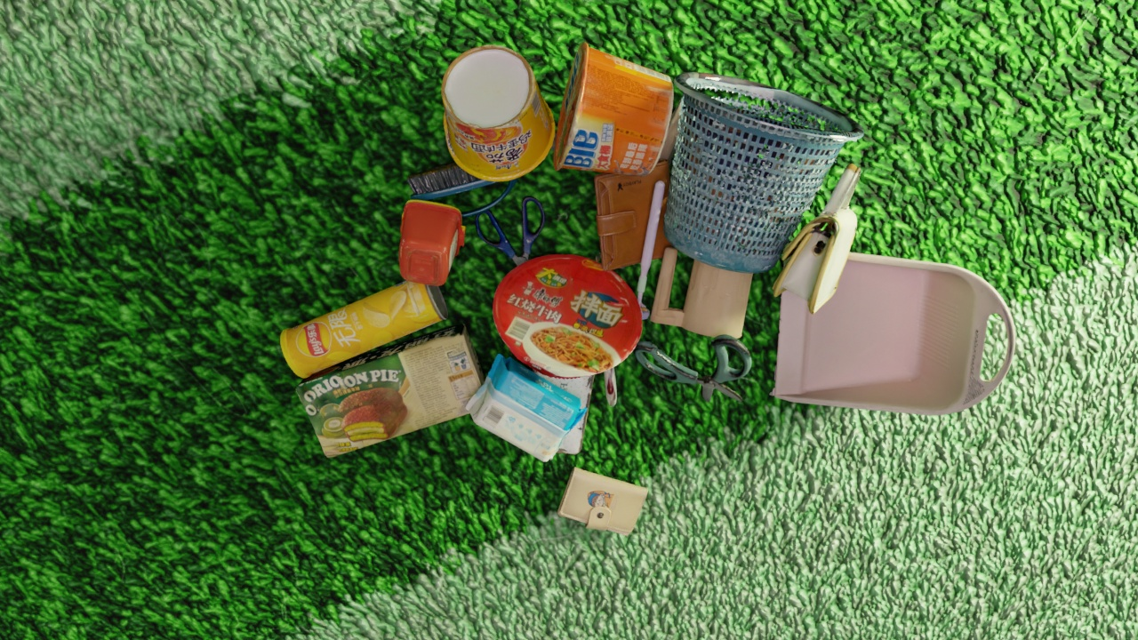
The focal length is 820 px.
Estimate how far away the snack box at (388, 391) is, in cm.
111.9
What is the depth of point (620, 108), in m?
0.91
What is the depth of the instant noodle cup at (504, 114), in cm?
97.3
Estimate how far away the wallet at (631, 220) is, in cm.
105.9
